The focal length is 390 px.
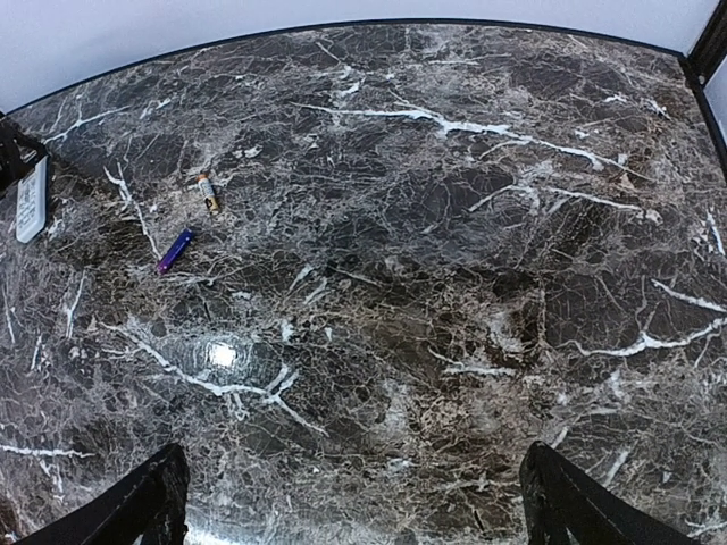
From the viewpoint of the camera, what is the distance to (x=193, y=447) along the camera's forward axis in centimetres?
25.8

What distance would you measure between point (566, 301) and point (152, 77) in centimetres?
50.4

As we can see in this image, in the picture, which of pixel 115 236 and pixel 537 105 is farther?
pixel 115 236

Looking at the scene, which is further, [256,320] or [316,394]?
[256,320]

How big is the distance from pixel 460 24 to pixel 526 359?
0.335 metres

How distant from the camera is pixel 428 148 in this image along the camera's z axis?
11.76 inches

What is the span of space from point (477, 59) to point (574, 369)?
0.939ft

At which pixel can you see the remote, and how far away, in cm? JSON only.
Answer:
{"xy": [32, 200], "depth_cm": 35.2}

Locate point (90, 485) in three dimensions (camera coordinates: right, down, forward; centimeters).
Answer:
(-23.8, 19.2, 26.0)

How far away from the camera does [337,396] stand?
0.831ft

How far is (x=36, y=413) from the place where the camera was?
0.292 m

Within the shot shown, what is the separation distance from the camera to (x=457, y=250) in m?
0.270

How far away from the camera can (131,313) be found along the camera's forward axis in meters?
0.302

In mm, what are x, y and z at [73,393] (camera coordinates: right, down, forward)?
(-264, 113, 290)

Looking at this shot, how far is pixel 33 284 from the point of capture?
0.340 m

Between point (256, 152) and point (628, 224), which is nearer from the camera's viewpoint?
point (628, 224)

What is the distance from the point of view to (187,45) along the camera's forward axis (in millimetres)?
425

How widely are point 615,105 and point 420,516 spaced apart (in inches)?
14.98
